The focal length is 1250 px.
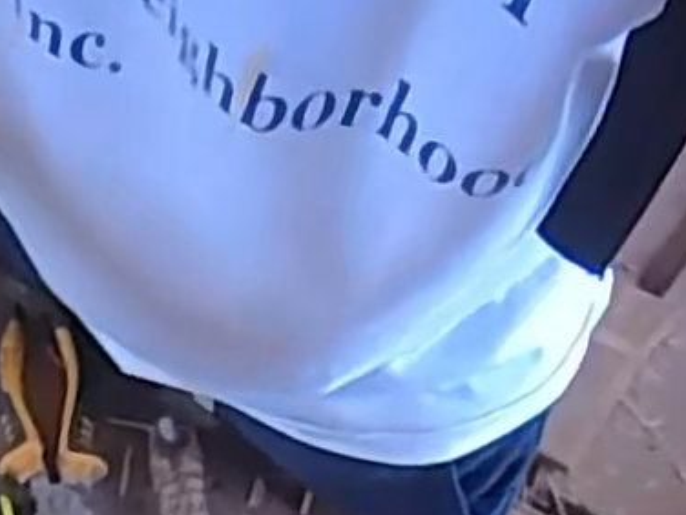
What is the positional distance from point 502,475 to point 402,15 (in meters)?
0.372

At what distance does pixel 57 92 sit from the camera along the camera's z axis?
333 millimetres

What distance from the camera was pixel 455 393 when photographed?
53.0 cm

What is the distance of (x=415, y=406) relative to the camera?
536 mm

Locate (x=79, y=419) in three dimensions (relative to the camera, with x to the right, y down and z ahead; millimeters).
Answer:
(-138, 84, 644)

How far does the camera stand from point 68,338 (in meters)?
0.674

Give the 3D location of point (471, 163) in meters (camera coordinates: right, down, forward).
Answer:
(0.028, -0.020, 0.274)

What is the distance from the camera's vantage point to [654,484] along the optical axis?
4.806ft

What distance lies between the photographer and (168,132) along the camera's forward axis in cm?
32.5

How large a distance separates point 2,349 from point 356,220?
1.313 ft

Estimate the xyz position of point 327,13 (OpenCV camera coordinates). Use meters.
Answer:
(-0.003, -0.049, 0.253)

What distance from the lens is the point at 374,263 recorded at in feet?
1.067

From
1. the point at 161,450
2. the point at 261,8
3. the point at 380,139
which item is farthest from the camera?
the point at 161,450

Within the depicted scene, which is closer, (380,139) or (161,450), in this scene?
(380,139)

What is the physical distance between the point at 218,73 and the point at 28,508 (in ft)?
1.333

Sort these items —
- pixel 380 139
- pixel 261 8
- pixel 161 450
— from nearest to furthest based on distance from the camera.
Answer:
pixel 261 8
pixel 380 139
pixel 161 450

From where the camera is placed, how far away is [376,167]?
0.296 meters

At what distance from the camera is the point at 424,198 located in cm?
29.4

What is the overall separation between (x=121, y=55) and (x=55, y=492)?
36.8cm

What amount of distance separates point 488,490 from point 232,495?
0.139 m

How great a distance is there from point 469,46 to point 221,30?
53 mm
